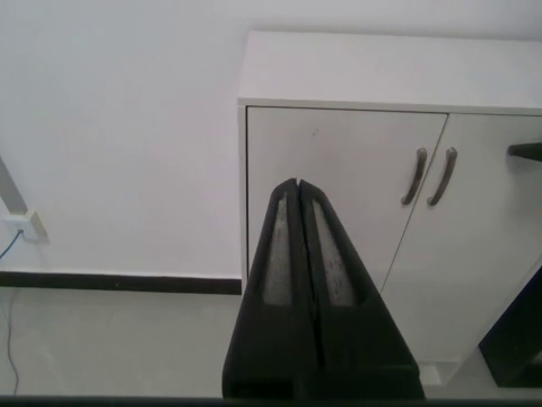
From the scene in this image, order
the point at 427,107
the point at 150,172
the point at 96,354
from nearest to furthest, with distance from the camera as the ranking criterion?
the point at 427,107 < the point at 150,172 < the point at 96,354

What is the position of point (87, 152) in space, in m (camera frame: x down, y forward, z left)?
(-0.117, 0.850, 0.419)

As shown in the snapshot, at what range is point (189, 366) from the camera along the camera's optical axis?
40.13 inches

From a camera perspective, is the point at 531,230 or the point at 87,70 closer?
the point at 531,230

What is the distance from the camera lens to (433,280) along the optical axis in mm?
699

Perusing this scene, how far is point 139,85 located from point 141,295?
2.232 ft

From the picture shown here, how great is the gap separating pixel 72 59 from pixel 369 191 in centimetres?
60.9

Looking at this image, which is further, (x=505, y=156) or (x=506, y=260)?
(x=506, y=260)

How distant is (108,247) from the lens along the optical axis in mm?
1057

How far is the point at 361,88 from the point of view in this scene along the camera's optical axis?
0.486m

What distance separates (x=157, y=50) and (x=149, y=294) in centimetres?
75.2

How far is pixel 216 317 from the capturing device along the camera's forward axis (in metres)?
1.120

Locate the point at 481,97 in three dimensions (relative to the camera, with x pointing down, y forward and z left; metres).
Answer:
(-0.136, 0.483, -0.271)

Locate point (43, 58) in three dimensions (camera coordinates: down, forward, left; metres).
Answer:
(-0.279, 0.714, 0.437)

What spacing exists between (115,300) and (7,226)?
1.193 ft

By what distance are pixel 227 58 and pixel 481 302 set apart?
0.689m

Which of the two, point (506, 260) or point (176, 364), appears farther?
point (176, 364)

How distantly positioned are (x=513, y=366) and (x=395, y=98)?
868 millimetres

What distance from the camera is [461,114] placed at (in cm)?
47.4

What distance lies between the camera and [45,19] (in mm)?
673

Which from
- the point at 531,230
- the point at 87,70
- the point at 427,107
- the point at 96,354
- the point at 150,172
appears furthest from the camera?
the point at 96,354

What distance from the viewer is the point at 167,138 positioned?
826 millimetres

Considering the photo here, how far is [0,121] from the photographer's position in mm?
799
